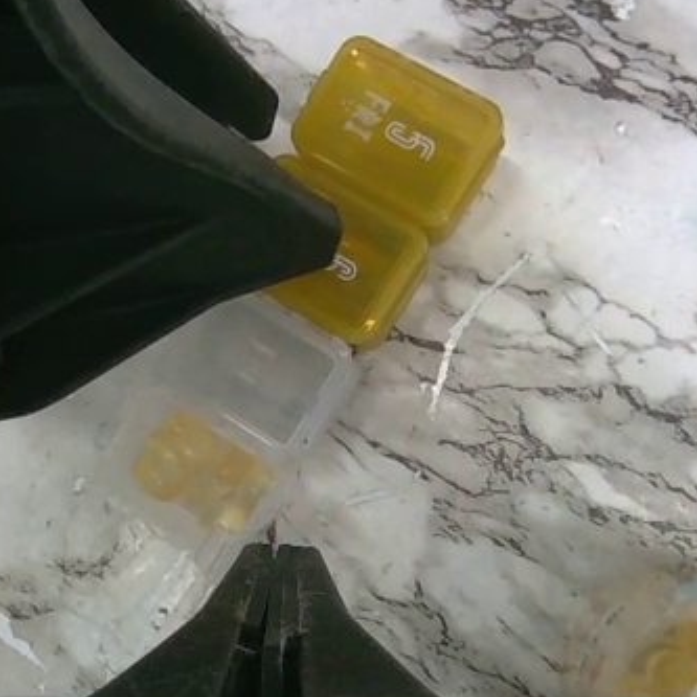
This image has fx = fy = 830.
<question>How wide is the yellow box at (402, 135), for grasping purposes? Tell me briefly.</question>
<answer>In reality, the yellow box at (402, 135) is 29 mm wide.</answer>
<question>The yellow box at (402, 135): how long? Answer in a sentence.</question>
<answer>In the real world, the longest dimension of the yellow box at (402, 135) is about 41 mm.</answer>
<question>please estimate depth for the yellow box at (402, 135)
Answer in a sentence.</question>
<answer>Along the camera's viewing axis, the yellow box at (402, 135) is 172 mm out.</answer>
